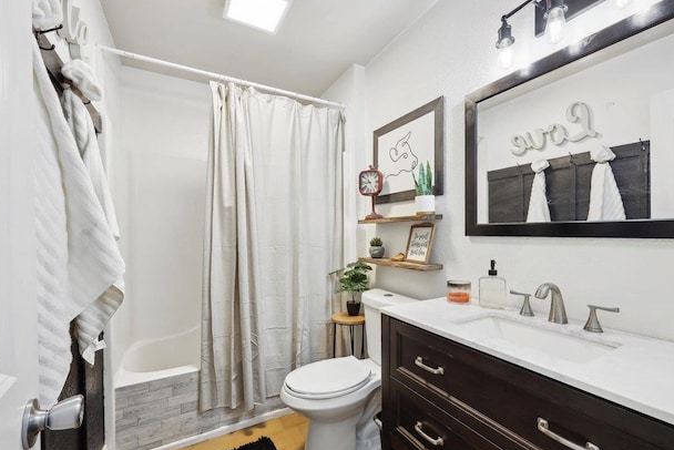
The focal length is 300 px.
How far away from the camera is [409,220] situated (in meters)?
1.68

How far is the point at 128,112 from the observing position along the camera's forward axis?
230 cm

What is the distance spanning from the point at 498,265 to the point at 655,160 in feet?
2.04

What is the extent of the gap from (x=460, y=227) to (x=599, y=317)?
640 mm

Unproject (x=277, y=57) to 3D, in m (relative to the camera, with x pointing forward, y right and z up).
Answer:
(2.13, -0.42, 1.19)

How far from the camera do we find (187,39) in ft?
6.38

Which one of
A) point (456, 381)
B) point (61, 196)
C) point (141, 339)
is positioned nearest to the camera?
point (61, 196)

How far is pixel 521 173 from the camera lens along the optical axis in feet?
4.10

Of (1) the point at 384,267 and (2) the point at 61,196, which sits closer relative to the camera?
(2) the point at 61,196

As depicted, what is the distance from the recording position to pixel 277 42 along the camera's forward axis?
1.97 m

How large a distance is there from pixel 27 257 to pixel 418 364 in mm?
1094

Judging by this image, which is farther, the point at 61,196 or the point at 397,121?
the point at 397,121

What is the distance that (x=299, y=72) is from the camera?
7.69 ft

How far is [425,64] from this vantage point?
1727 mm

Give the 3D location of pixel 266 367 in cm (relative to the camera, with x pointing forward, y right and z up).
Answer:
(195, -46, -93)

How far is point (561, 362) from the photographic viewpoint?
75 cm

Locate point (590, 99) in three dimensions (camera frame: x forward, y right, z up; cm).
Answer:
(104, 88, 44)

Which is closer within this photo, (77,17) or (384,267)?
(77,17)

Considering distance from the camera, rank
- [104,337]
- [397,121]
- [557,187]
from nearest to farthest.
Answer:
[557,187], [104,337], [397,121]

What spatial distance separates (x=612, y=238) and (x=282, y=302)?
170cm

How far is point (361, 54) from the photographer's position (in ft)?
6.96

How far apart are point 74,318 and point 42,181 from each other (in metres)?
0.42

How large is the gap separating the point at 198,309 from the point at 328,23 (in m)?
2.32
